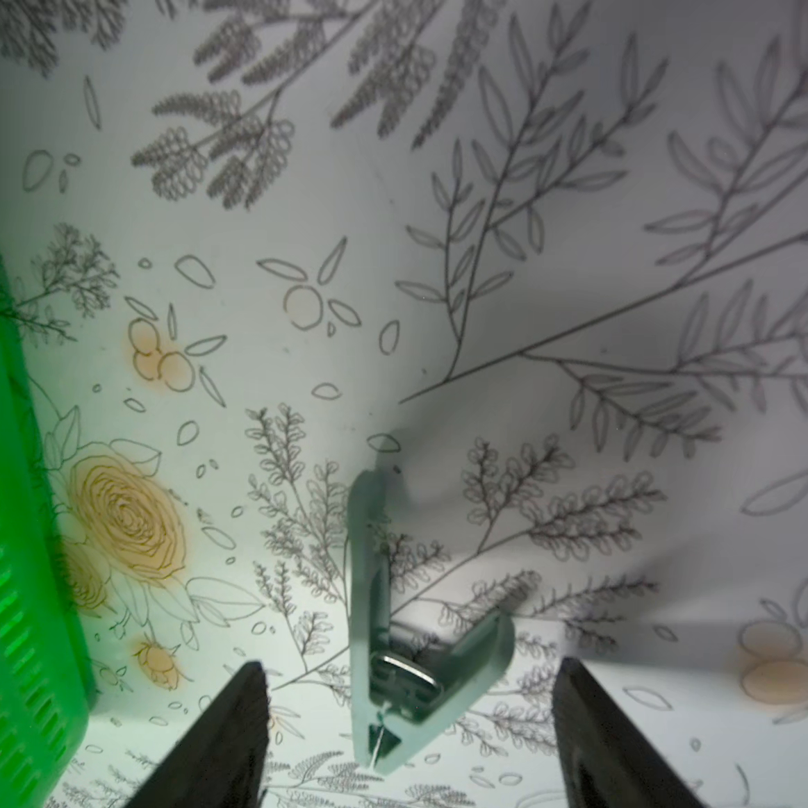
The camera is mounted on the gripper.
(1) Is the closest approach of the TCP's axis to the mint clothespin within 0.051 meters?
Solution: Yes.
